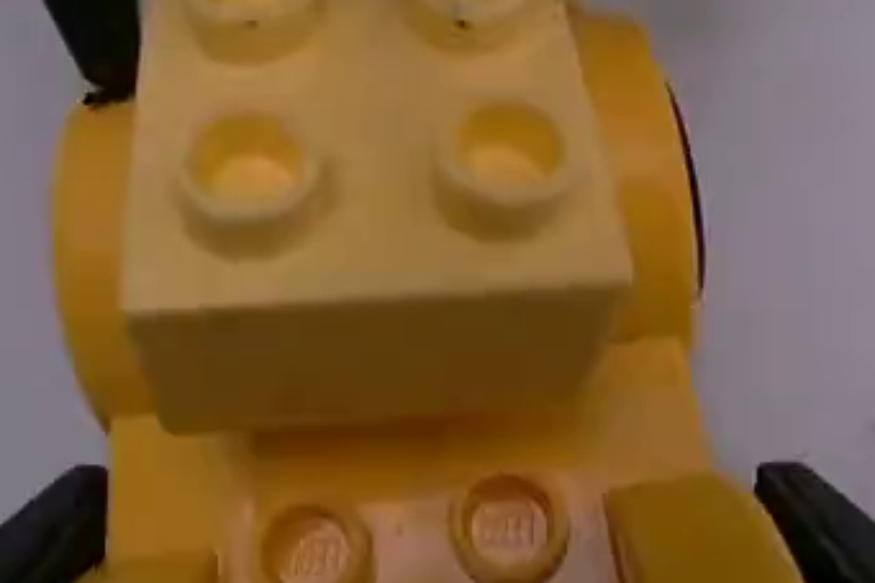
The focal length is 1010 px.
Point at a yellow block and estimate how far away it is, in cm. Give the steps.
Position in the image: (373, 219)
Edge pixels: (129, 180), (606, 168)
Apparent span = √((606 − 129)² + (180 − 168)²) = 477 px
Real span ≈ 3.1 cm
Depth = focal length × real span ÷ apparent span = 1010 × 3.1 ÷ 477 = 6.6 cm
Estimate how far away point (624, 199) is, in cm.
8.2
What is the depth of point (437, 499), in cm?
7.6
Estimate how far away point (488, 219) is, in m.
0.062
